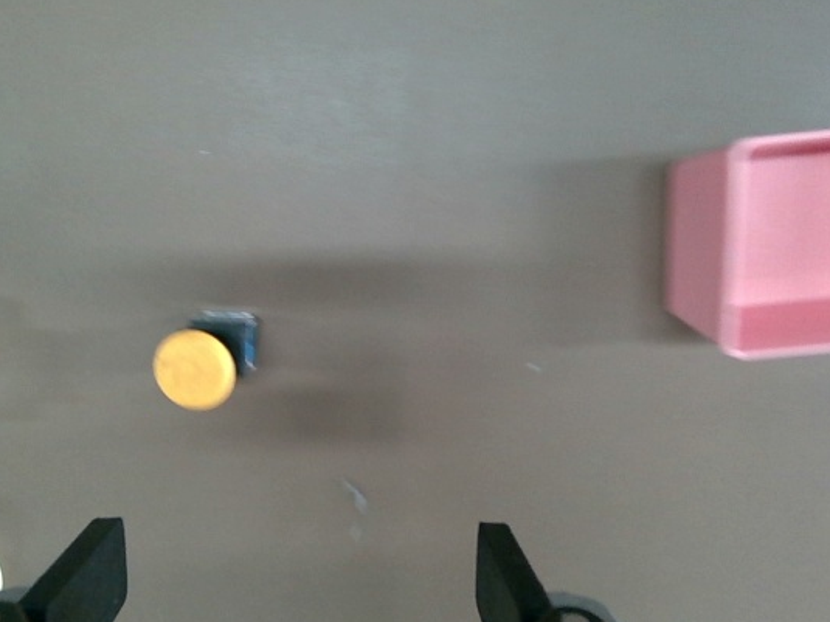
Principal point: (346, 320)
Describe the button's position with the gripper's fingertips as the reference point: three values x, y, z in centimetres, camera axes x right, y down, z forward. -6.3, -3.7, 13.0
